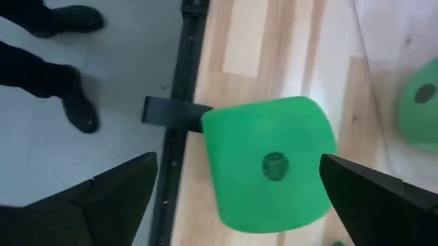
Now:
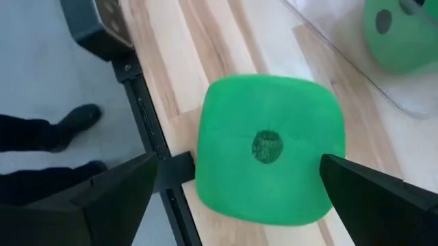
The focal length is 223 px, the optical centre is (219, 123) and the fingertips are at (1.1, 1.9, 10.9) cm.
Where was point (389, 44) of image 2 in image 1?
[416, 114]
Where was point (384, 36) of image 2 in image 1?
[417, 105]
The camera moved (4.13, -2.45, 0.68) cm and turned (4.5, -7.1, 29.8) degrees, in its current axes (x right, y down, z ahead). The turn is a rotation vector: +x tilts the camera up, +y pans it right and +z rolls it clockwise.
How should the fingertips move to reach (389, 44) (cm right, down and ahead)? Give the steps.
Match in image 1: (416, 114)
Lens distortion: small
Corrected for the turn = (416, 114) rotated by (-4.5, 7.1, -29.8) degrees = (435, 17)
Parallax in x = 435 - 389 = 46 px
Pixels from centre = 435 - 219 = 216 px
Depth = (focal length × move right - pixels from centre × move ahead) / parallax = (223 × 4.13 - 216 × 0.68) / 46 = (920.99 - 146.88) / 46 = 774.11 / 46 = 16.8 cm
Right of the camera ≈ 12.9 cm
Down from the camera ≈ -6.1 cm
Offset = (right, down, depth) - fingertips = (12.9, -6.1, 16.8) - (1.1, 1.9, 10.9) = (11.8, -8.0, 5.9) cm
Between the fingers? no
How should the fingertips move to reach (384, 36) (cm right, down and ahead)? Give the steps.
Match in image 1: (417, 105)
Lens distortion: small
Corrected for the turn = (417, 105) rotated by (-4.5, 7.1, -29.8) degrees = (430, 8)
Parallax in x = 430 - 384 = 46 px
Pixels from centre = 430 - 219 = 211 px
Depth = (focal length × move right - pixels from centre × move ahead) / parallax = (223 × 4.13 - 211 × 0.68) / 46 = (920.99 - 143.48) / 46 = 777.51 / 46 = 16.9 cm
Right of the camera ≈ 12.7 cm
Down from the camera ≈ -6.7 cm
Offset = (right, down, depth) - fingertips = (12.7, -6.7, 16.9) - (1.1, 1.9, 10.9) = (11.6, -8.6, 6.0) cm
Between the fingers? no
